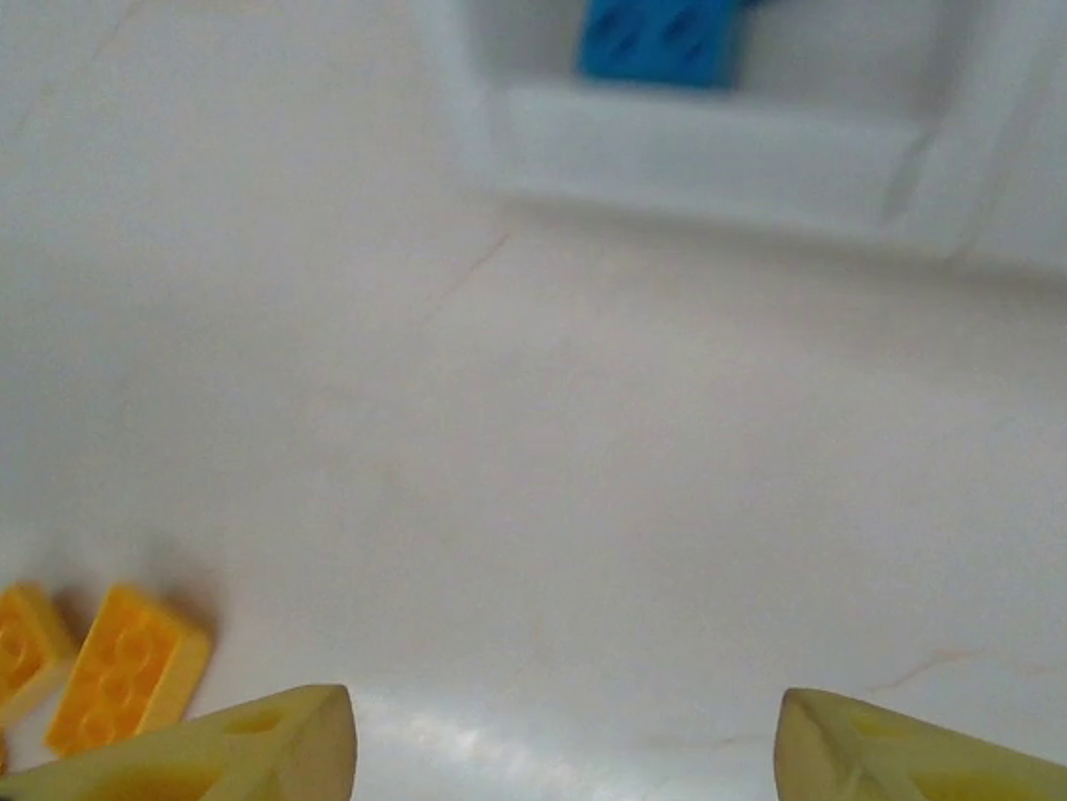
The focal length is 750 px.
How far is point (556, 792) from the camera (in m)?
0.219
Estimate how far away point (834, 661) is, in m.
0.196
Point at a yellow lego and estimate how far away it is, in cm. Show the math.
Location: (126, 666)
Edge pixels: (77, 661), (187, 709)
Size in the image = √((187 - 77)² + (709 - 661)²) = 120 px
Actual size ≈ 3.8 cm
Depth = focal length · actual size / size in the image = 750 · 3.8 / 120 = 23.8 cm
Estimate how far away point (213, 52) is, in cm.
24.4
